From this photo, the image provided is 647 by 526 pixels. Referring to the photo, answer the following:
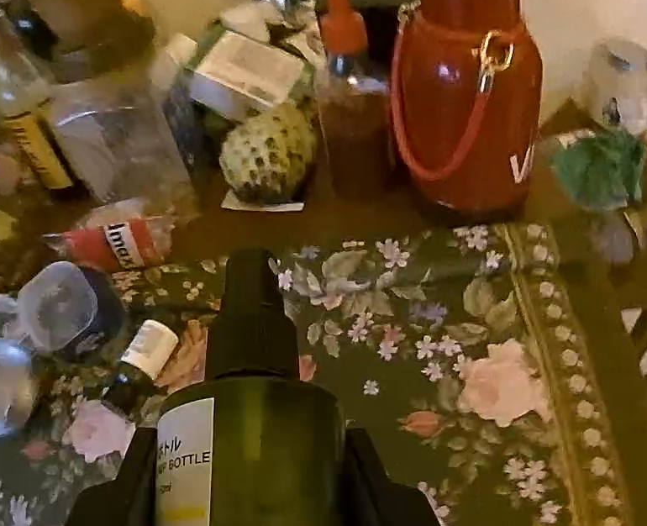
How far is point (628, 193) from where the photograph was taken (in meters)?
0.57

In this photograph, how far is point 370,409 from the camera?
298 mm

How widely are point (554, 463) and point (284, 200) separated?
0.28 meters

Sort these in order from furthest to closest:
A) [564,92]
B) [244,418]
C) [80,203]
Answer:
[564,92]
[80,203]
[244,418]

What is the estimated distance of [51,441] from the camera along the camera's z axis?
1.005 feet

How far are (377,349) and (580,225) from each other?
0.609 ft

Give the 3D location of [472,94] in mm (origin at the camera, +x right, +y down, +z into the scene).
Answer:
(93, -104, 298)

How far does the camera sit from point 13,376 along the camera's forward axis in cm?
32.6

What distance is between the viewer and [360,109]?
0.37 m

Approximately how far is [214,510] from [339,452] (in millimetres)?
29

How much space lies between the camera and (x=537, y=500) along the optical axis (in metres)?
0.25

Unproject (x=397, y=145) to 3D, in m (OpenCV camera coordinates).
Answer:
(0.054, -0.083, 0.361)

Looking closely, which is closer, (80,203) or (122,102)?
(122,102)

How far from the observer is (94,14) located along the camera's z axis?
0.31 m

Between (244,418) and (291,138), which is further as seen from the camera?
(291,138)

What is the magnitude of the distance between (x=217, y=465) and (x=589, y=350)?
0.952ft

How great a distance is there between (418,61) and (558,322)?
192 millimetres

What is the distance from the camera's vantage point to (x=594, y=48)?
0.62m

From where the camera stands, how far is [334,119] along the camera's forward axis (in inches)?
14.88

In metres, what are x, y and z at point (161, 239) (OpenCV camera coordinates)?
(-0.122, -0.019, 0.381)

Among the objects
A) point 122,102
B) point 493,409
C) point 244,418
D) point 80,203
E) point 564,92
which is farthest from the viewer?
point 564,92

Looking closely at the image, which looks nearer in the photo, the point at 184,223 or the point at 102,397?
the point at 102,397

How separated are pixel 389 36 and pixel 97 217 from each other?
0.25 m
